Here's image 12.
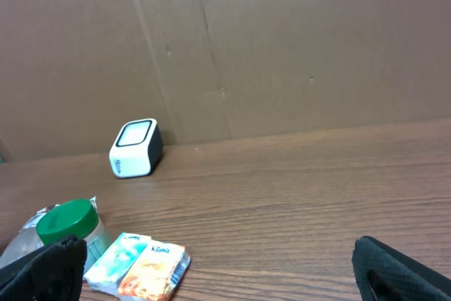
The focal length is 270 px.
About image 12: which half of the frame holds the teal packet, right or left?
left
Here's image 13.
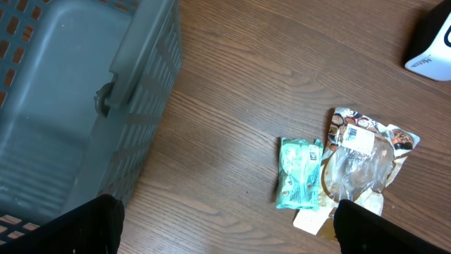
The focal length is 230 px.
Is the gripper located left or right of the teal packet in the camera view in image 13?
left
